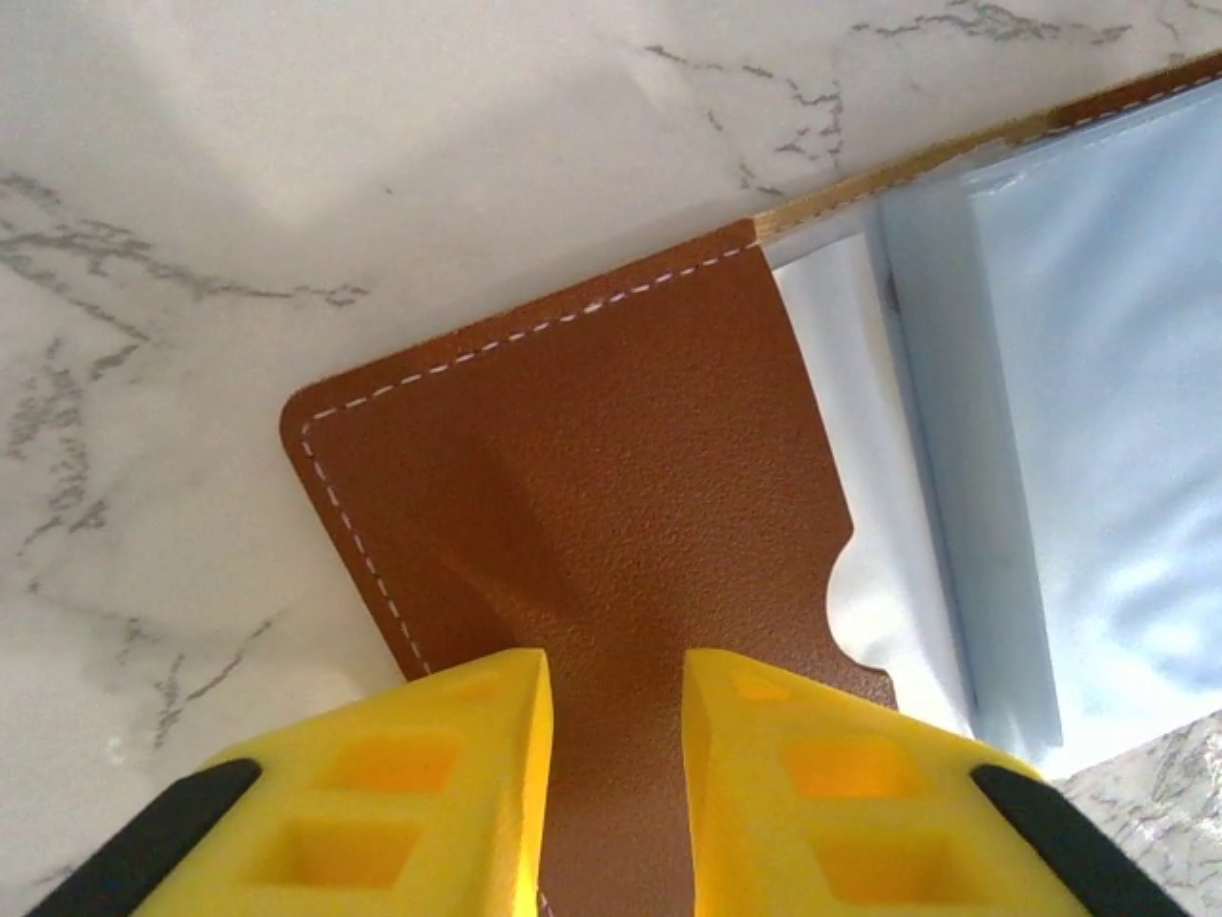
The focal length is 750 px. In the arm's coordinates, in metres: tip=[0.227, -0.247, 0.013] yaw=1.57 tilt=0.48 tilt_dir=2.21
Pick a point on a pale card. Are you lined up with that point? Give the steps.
Pale card: at (1070, 381)
Going straight down, the gripper lands at: (616, 688)
Gap right in the picture ≈ 0.062 m
Gap up in the picture ≈ 0.038 m
Picture right, in the arm's axes = (cos(yaw), sin(yaw)) = (cos(1.57), sin(1.57)) = (0.001, 1.000)
Picture up, in the arm's axes = (-sin(yaw), cos(yaw)) = (-1.000, 0.001)
Move = gap right × picture right + gap up × picture up = 0.062 × (0.001, 1.000) + 0.038 × (-1.000, 0.001) = (-0.038, 0.062) m
Target = tip + move = (0.227, -0.247) + (-0.038, 0.062) = (0.189, -0.185) m
Length of the move = √((-0.038)² + 0.062²) = 0.073 m
Lined up (within 0.02 m)? 0.073 ≥ 0.02, so no
